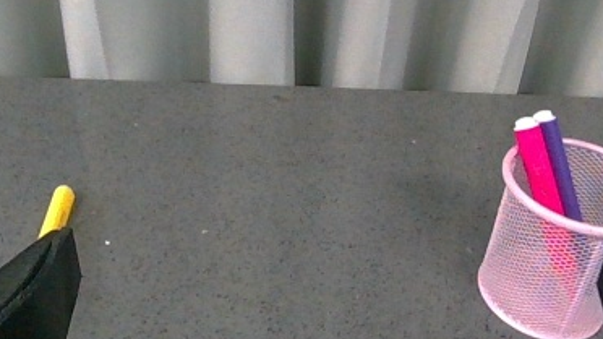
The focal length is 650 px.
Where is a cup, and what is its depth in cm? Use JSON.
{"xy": [550, 265], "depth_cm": 37.2}
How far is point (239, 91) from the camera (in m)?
0.66
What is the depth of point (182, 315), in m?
0.41
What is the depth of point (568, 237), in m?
0.36
